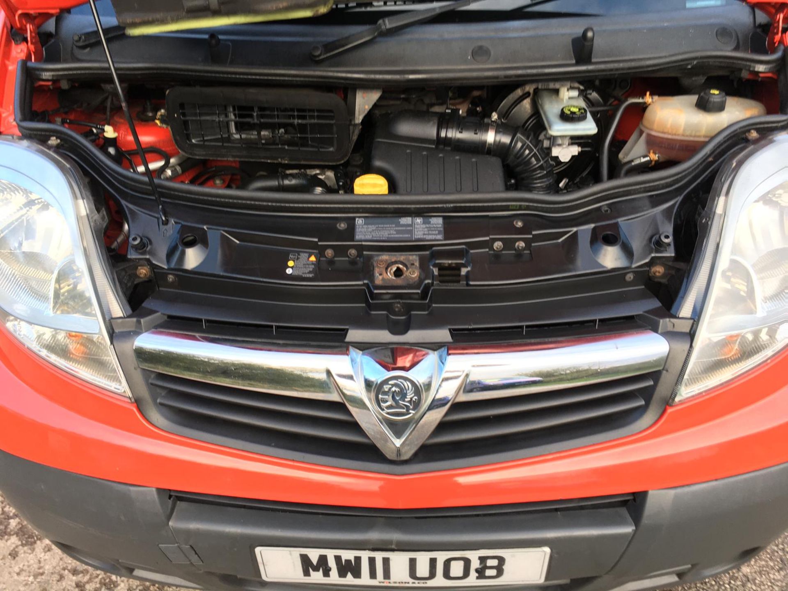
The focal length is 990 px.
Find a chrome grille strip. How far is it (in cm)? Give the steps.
Location: (339, 365)
Opposite edges: (138, 362), (662, 365)
Apparent size = √((662 - 138)² + (365 - 362)²) = 524 px
Physical size ≈ 86.7 cm
Depth = focal length · physical size / apparent size = 990 · 86.7 / 524 = 163.8 cm
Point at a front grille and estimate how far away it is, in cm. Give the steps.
Location: (436, 452)
Opposite edges: (145, 412), (637, 420)
Apparent size = √((637 - 145)² + (420 - 412)²) = 492 px
Physical size ≈ 82.5 cm
Depth = focal length · physical size / apparent size = 990 · 82.5 / 492 = 166.0 cm
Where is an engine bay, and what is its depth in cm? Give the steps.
Location: (405, 194)
Opposite edges: (30, 133), (708, 194)
Apparent size = √((708 - 30)² + (194 - 133)²) = 681 px
Physical size ≈ 127.0 cm
Depth = focal length · physical size / apparent size = 990 · 127.0 / 681 = 184.6 cm
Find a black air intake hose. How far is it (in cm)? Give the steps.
Location: (480, 143)
Opposite edges: (393, 116), (554, 174)
Apparent size = √((554 - 393)² + (174 - 116)²) = 171 px
Physical size ≈ 34.6 cm
Depth = focal length · physical size / apparent size = 990 · 34.6 / 171 = 200.3 cm
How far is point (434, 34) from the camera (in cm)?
194.9
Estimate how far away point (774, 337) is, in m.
1.67
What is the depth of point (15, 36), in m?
2.01
